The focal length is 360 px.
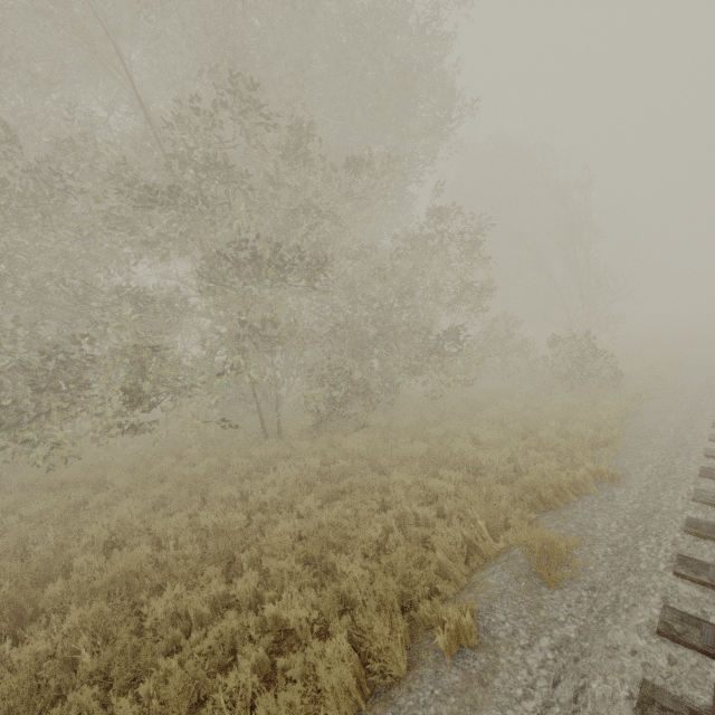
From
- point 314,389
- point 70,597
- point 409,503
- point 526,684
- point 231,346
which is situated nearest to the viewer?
point 526,684

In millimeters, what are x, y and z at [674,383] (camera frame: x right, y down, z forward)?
(11012, 913, 12430)

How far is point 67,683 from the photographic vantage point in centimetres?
390

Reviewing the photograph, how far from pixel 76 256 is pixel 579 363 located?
53.1ft

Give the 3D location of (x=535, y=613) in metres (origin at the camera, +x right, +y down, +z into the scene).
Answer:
(1.89, 2.72, 3.79)

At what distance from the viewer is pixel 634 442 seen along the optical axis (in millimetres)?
7855

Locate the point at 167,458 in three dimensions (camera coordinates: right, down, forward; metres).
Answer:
(-4.88, 2.59, 9.16)

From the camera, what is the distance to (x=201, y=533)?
631 centimetres

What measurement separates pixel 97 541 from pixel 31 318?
27.0 ft

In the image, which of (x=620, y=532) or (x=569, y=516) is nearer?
(x=620, y=532)

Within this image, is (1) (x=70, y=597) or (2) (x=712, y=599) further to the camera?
(1) (x=70, y=597)

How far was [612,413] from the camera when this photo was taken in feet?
34.8

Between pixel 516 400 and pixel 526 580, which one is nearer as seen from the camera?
pixel 526 580

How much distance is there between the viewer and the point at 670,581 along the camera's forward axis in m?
3.88

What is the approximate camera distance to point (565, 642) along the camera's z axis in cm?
345

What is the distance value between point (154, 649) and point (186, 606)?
66 cm

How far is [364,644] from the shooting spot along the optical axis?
3.71 metres

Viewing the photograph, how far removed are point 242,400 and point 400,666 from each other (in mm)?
11984

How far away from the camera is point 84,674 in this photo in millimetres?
3840

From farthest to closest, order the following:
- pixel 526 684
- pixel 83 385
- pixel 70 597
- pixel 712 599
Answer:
pixel 83 385
pixel 70 597
pixel 712 599
pixel 526 684

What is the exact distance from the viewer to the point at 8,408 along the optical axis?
789 centimetres

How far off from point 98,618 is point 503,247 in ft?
93.4

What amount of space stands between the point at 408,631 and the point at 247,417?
10963 millimetres
